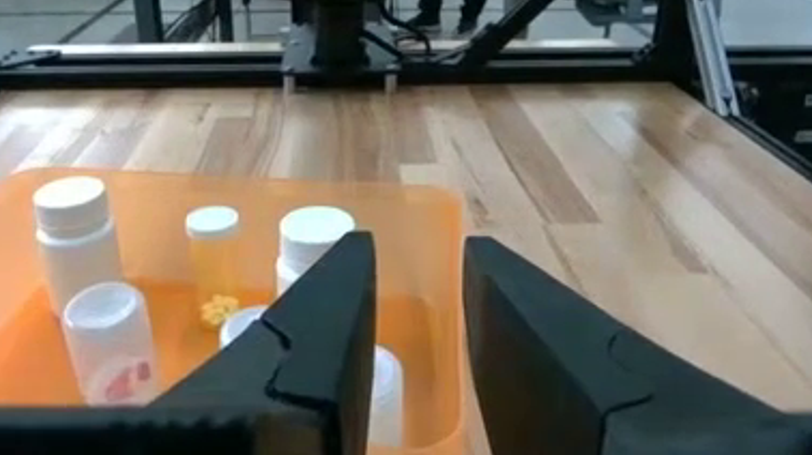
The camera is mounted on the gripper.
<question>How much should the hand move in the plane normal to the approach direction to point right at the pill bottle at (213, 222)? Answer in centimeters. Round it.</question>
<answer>You'd move 9 cm left and 10 cm down.</answer>
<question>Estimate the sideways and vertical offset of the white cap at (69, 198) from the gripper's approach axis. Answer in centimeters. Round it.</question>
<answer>You'd move 17 cm left and 9 cm down.</answer>
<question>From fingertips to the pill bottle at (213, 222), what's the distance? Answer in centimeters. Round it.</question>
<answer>It measures 26 cm.</answer>
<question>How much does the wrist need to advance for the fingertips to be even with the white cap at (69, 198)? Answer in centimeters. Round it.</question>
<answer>24 cm from the fingertips.</answer>
